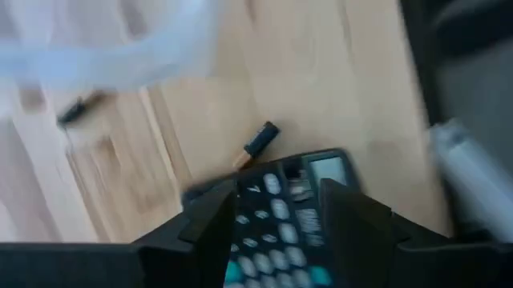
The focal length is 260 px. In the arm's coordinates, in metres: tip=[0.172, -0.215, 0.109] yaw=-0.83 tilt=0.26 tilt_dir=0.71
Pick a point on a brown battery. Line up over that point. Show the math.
Brown battery: at (258, 142)
Going straight down, the gripper lands at: (269, 154)
Error right in the image ≈ -0.010 m
Error up in the image ≈ 0.012 m
Image right, in the arm's axes = (cos(yaw), sin(yaw)) = (cos(-0.83), sin(-0.83)) = (0.675, -0.738)
Image up, in the arm's axes = (-sin(yaw), cos(yaw)) = (0.738, 0.675)
Move = error right × image right + error up × image up = -0.010 × (0.675, -0.738) + 0.012 × (0.738, 0.675) = (0.002, 0.015) m
Goal = tip + move = (0.172, -0.215) + (0.002, 0.015) = (0.174, -0.200) m
Length of the move = √(0.002² + 0.015²) = 0.015 m
Lined up to begin with (within 0.02 m)? 0.015 < 0.02, so yes
